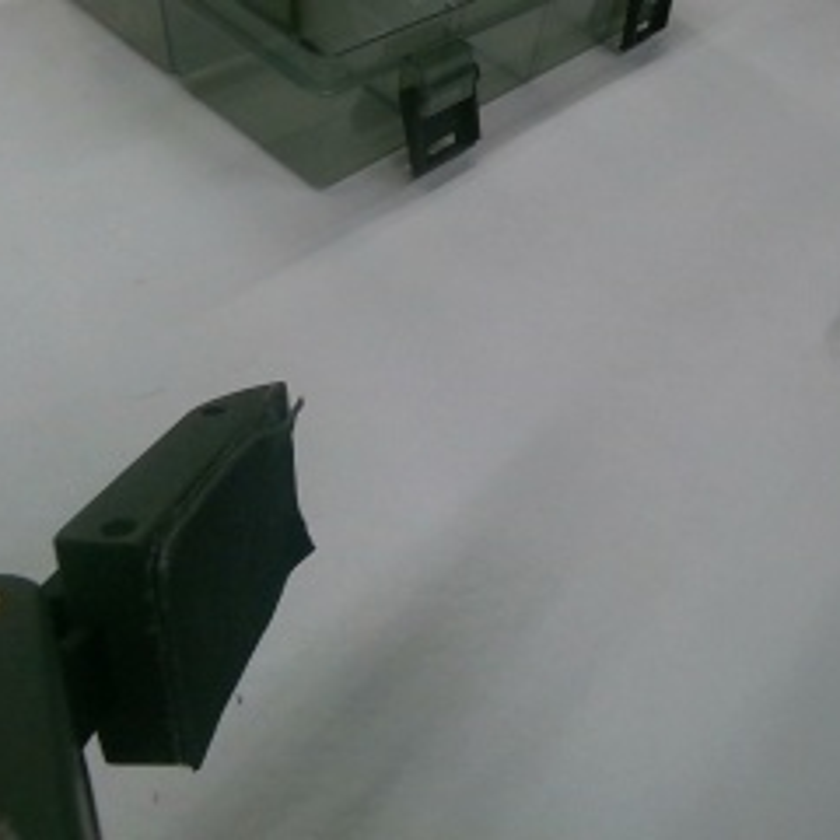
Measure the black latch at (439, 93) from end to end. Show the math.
Physical size ≈ 3.2 cm
Opposite edges: (439, 50), (439, 162)
Size in the image = 162 - 50 = 112 px
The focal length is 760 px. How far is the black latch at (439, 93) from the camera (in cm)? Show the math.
Distance from the camera = focal length * physical size / size in the image = 760 * 3.2 / 112 = 21.7 cm
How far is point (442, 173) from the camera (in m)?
0.228
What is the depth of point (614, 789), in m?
0.140
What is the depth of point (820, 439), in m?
0.197
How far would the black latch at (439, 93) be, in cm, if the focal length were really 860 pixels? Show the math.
Distance from the camera = focal length * physical size / size in the image = 860 * 3.2 / 112 = 24.6 cm
